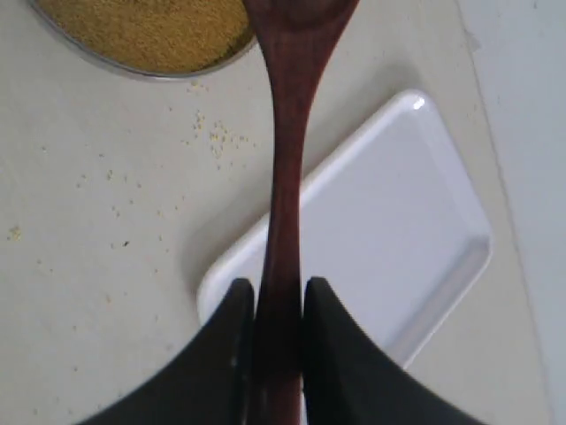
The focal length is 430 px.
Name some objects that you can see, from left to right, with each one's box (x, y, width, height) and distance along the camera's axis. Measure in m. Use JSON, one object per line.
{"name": "brown granules", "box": [37, 0, 215, 73], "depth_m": 0.235}
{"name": "white plastic tray", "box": [198, 91, 294, 276], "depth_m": 0.380}

